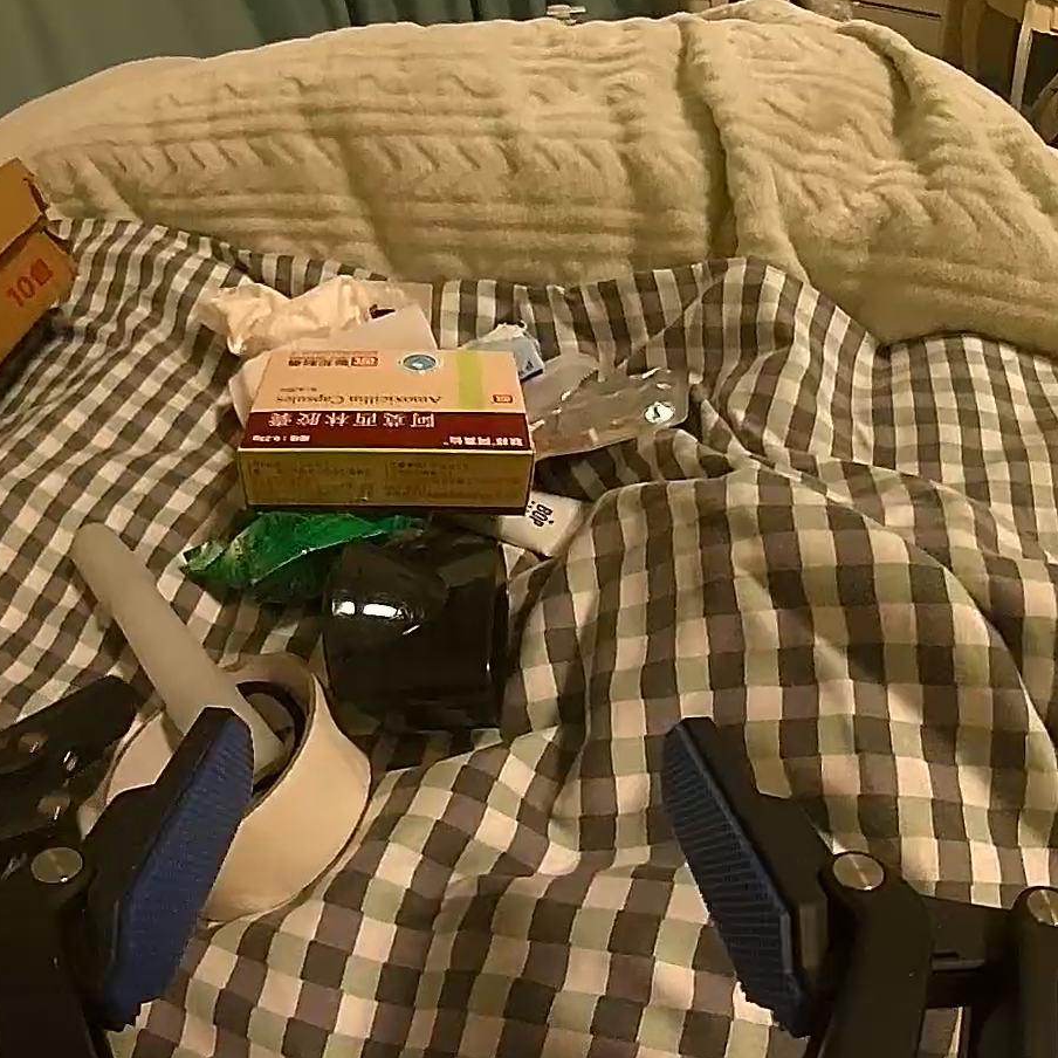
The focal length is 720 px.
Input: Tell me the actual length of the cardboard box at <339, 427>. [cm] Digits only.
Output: 10.1
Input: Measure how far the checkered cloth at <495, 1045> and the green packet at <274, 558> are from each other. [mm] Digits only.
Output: 171
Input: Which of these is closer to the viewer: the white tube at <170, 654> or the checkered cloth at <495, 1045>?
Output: checkered cloth
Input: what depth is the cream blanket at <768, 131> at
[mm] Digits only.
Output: 285
